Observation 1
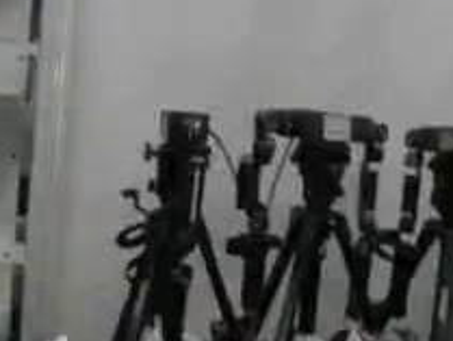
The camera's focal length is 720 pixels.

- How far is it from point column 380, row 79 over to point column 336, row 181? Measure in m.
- Approx. 0.59 m.
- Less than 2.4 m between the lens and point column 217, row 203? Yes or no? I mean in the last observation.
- Yes.
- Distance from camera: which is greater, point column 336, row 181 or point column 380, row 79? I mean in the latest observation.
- Point column 380, row 79.
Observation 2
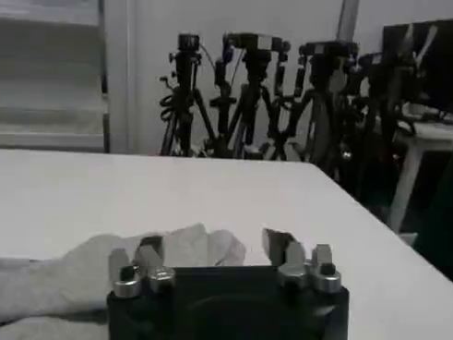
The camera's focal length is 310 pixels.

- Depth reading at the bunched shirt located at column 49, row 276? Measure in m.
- Approx. 0.27 m.
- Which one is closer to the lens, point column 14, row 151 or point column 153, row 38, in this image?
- Point column 14, row 151.
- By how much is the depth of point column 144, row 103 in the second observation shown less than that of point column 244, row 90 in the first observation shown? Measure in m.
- 0.24 m.
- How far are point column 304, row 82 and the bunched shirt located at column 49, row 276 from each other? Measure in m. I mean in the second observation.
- Approx. 1.38 m.
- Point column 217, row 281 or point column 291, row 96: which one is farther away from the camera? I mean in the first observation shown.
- Point column 291, row 96.
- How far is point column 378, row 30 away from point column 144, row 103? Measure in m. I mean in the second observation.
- Approx. 1.28 m.
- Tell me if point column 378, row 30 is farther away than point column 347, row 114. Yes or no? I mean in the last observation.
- Yes.
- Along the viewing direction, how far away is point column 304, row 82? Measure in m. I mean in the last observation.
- Approx. 1.44 m.
